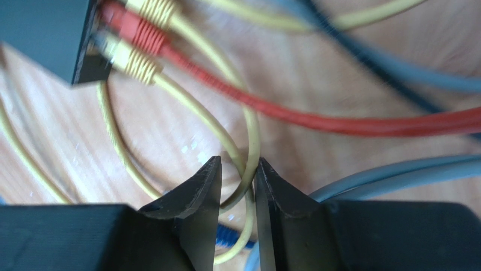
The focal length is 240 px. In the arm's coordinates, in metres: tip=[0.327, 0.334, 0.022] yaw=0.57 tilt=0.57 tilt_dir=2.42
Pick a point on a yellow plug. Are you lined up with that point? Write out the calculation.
Yellow plug: pixel (130, 62)
Where the gripper would land: (236, 162)
Gap right in the image: about -0.051 m
Gap up in the image: about 0.060 m
Image right, in the arm's axes = (cos(yaw), sin(yaw)) = (cos(0.57), sin(0.57)) = (0.842, 0.540)
Image up, in the arm's axes = (-sin(yaw), cos(yaw)) = (-0.540, 0.842)
Move = gap right * image right + gap up * image up = -0.051 * (0.842, 0.540) + 0.060 * (-0.540, 0.842) = (-0.075, 0.023) m
New position = tip + move = (0.327, 0.334) + (-0.075, 0.023) = (0.252, 0.357) m
Distance to move = sqrt((-0.075)^2 + 0.023^2) = 0.078 m
Lined up (within 0.02 m)? 0.078 >= 0.02, so no
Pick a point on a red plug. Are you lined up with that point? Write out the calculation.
Red plug: pixel (139, 32)
Where the gripper would land: (236, 162)
Gap right in the image: about -0.045 m
Gap up in the image: about 0.074 m
Image right, in the arm's axes = (cos(yaw), sin(yaw)) = (cos(0.57), sin(0.57)) = (0.842, 0.540)
Image up, in the arm's axes = (-sin(yaw), cos(yaw)) = (-0.540, 0.842)
Move = gap right * image right + gap up * image up = -0.045 * (0.842, 0.540) + 0.074 * (-0.540, 0.842) = (-0.078, 0.038) m
New position = tip + move = (0.327, 0.334) + (-0.078, 0.038) = (0.249, 0.372) m
Distance to move = sqrt((-0.078)^2 + 0.038^2) = 0.087 m
Lined up (within 0.02 m)? 0.087 >= 0.02, so no
